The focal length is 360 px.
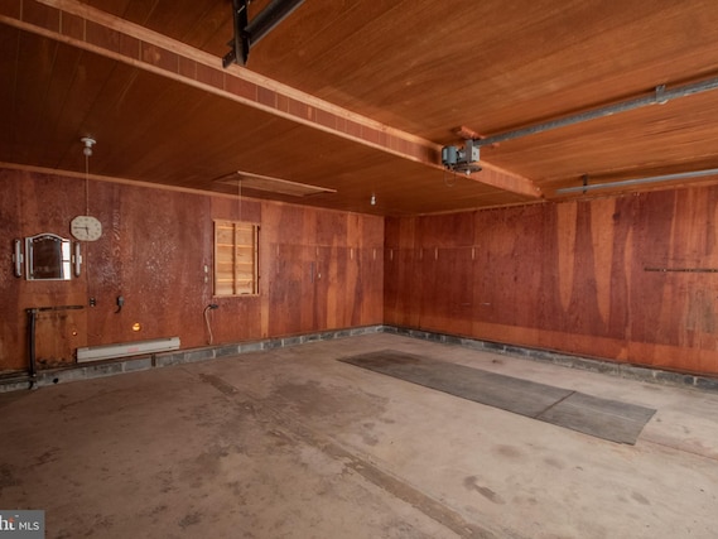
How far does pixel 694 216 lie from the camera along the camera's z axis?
4851 millimetres

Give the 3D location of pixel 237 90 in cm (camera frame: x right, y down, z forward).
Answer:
(-81, -120, 243)

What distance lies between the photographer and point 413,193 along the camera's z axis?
18.5ft

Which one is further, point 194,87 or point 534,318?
point 534,318

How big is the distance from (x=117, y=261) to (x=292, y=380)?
2.96 metres

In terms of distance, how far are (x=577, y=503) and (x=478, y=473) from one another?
2.03 ft

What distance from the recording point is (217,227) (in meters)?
6.04

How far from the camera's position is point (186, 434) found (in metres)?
3.18

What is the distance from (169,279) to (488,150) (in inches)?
189

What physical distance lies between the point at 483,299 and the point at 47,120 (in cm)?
655

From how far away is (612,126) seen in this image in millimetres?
3130

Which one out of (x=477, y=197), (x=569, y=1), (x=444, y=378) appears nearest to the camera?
(x=569, y=1)

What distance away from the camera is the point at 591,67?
7.39 ft

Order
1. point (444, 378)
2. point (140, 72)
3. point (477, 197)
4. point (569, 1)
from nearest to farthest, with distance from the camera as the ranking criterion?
point (569, 1) < point (140, 72) < point (444, 378) < point (477, 197)

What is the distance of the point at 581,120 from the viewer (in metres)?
2.85

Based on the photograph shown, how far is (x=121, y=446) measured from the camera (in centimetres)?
297

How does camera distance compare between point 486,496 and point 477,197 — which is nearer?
point 486,496

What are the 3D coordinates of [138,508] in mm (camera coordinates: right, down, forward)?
(-1349, 1457, 2230)

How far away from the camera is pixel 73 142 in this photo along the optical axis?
3.49 meters

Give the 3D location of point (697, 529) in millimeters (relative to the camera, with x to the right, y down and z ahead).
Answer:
(1977, 1518, 2115)

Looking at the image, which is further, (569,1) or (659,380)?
(659,380)

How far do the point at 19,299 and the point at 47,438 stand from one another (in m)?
2.28

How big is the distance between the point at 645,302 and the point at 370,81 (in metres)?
5.19
